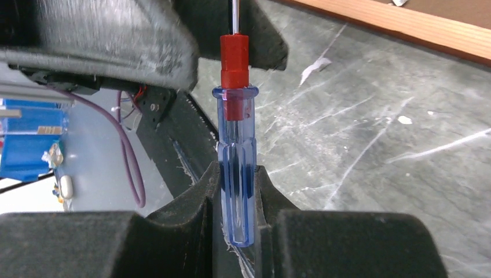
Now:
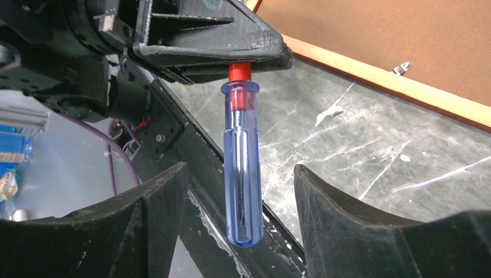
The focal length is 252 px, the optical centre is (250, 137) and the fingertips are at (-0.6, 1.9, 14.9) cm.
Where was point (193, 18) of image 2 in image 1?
out of view
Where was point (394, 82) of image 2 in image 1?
[392, 18]
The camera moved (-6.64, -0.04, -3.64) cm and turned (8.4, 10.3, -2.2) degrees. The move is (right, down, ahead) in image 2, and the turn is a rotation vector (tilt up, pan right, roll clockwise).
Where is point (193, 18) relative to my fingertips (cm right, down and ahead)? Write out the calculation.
Same point in image 1: out of view, so can't triangulate
Estimated depth ≈ 14.9 cm
Right of the camera = (x − centre x) × depth / focal length = (193 − 250) × 14.9 / 252 = -3.4 cm
Down from the camera = (y − centre y) × depth / focal length = (18 − 137) × 14.9 / 252 = -7.0 cm
From the fingertips = (right, down, depth) − fingertips = (-3.4, -7.0, 14.9) − (-0.6, 1.9, 14.9) = (-2.8, -8.9, 0.0) cm
Between the fingers? no
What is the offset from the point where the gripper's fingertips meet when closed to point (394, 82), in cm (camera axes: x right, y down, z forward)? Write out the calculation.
Same point in image 1: (392, 18)
Lens distortion: small
Without the rotation = (392, 18) rotated by (-8.4, -10.3, 2.2) degrees = (335, 72)
Disparity in x = 335 − 394 = -59 px
Pixels from centre = 335 − 250 = 85 px
Depth = (focal length × move right − pixels from centre × move ahead) / disparity = (252 × (-6.64) − 85 × (-3.64)) / (-59) = (-1673.28 − (-309.4)) / (-59) = -1363.88 / (-59) = 23.1 cm
Right of the camera ≈ 13.4 cm
Down from the camera ≈ -5.1 cm
From the fingertips = (right, down, depth) − fingertips = (13.4, -5.1, 23.1) − (-0.6, 1.9, 14.9) = (14.0, -7.0, 8.2) cm
Between the fingers? no
